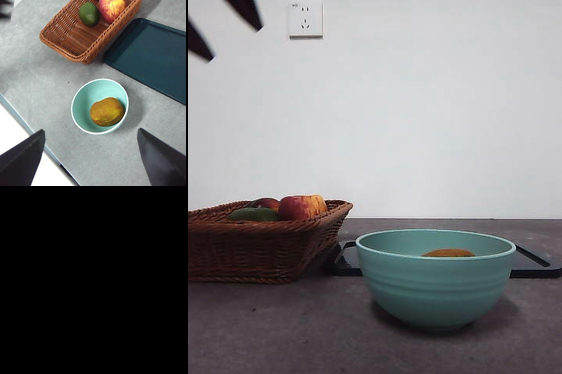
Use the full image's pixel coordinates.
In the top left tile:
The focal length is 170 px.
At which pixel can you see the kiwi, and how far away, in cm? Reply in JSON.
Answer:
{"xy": [107, 111], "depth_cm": 35.0}

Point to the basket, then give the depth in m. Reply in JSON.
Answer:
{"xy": [76, 38], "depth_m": 0.518}

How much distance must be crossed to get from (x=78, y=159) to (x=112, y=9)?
36.5 centimetres

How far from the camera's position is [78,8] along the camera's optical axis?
51.7 centimetres

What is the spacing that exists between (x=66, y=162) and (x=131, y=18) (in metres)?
0.408

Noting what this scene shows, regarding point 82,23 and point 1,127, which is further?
point 82,23

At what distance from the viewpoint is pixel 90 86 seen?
0.390 metres

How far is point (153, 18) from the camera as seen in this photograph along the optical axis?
1.547 ft

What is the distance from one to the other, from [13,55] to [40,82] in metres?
0.172

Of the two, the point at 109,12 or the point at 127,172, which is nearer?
the point at 127,172

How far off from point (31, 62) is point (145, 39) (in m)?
0.343

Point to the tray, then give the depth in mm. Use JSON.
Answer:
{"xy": [161, 58], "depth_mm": 409}

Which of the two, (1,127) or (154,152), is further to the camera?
(1,127)

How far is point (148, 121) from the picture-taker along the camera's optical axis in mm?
360

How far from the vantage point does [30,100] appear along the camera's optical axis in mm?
482

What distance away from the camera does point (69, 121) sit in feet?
1.370

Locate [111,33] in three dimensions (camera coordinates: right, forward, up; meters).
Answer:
(0.047, 0.439, 0.150)

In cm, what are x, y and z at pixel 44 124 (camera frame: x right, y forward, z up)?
(-12.0, 43.4, -7.9)

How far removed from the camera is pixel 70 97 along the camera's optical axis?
44.6 cm

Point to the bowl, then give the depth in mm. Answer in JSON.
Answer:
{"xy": [80, 105], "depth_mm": 389}

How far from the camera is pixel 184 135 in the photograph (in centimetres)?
32.9
